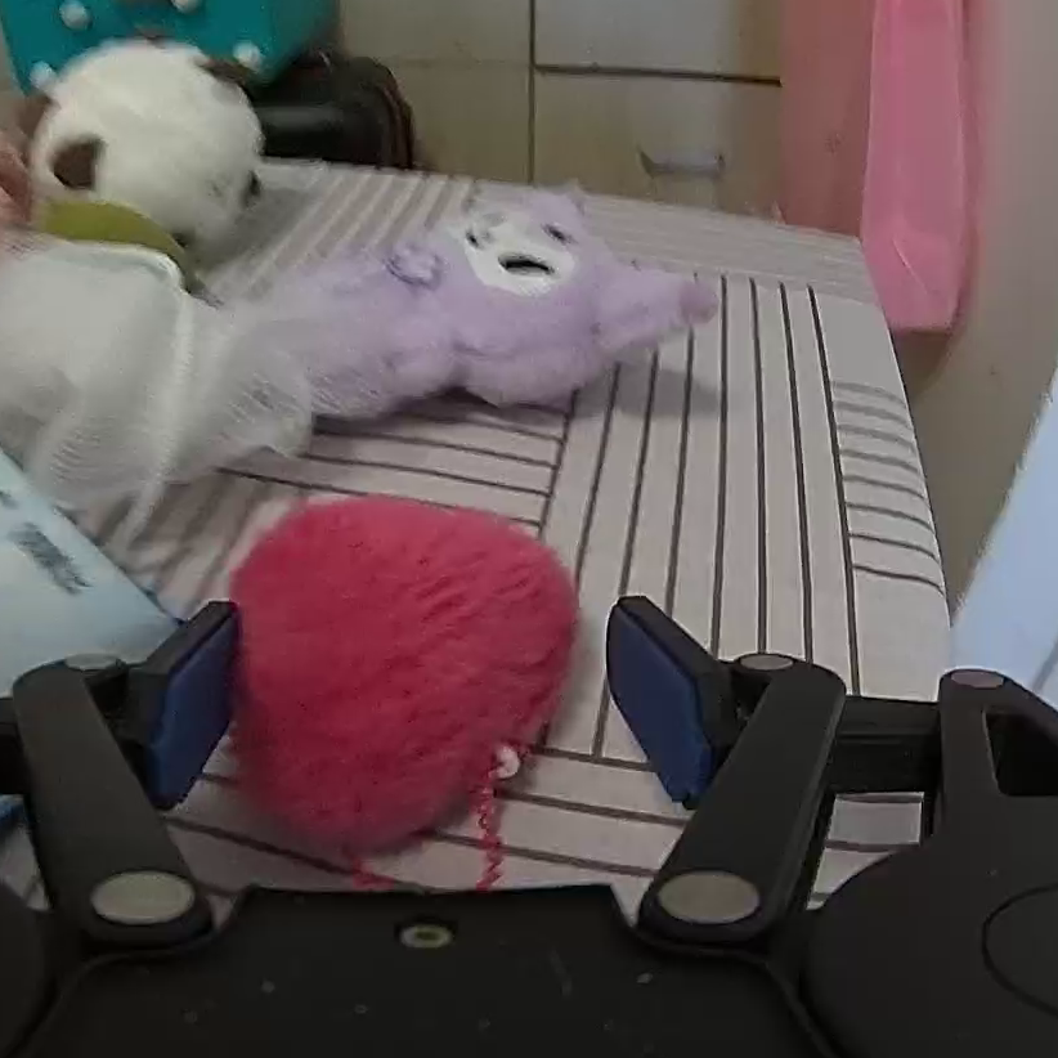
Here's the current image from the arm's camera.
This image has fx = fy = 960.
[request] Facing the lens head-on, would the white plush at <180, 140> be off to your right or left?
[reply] right
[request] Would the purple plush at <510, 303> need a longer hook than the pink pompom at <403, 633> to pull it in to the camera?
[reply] yes
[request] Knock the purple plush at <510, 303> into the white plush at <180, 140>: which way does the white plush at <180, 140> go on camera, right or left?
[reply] left
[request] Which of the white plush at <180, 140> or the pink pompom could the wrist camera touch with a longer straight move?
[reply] the white plush
